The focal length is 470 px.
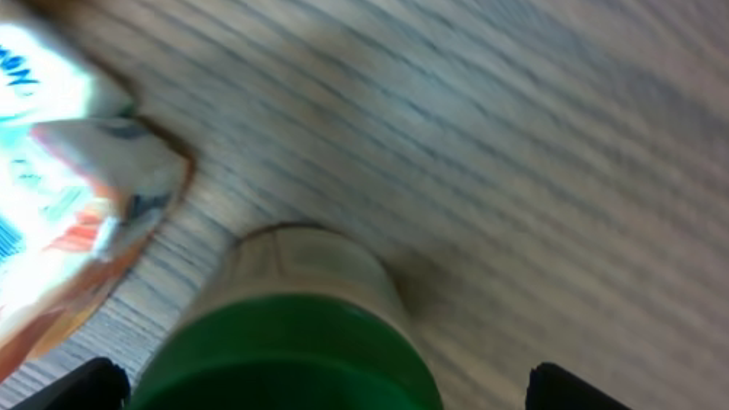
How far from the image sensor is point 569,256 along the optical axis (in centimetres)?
16.4

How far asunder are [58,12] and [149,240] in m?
0.074

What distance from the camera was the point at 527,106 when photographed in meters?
0.153

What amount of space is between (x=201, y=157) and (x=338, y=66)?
0.169ft

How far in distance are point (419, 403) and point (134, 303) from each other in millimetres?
119

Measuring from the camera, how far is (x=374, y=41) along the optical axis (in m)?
0.146

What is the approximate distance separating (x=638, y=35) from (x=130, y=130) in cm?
15.4

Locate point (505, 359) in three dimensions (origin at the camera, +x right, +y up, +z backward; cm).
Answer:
(5.0, -5.5, -16.9)

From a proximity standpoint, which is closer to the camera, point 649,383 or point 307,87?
point 307,87

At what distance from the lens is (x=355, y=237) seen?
0.156 m

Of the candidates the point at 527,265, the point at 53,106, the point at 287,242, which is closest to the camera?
the point at 53,106

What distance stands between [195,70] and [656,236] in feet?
0.529

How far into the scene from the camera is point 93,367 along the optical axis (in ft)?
0.264

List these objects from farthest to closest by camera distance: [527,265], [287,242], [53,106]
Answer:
[527,265]
[287,242]
[53,106]

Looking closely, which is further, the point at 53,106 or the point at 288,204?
the point at 288,204

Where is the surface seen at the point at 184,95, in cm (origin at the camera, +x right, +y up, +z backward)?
(-5.6, 3.4, -14.3)

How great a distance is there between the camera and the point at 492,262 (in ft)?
0.531

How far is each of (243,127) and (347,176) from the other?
36mm

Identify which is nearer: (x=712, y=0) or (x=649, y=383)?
(x=712, y=0)

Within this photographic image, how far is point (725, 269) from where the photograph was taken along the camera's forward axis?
0.170 m

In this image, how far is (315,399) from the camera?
0.067 metres

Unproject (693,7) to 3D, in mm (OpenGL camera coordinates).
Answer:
(102, 61, -152)

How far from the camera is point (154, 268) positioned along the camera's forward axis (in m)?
0.152
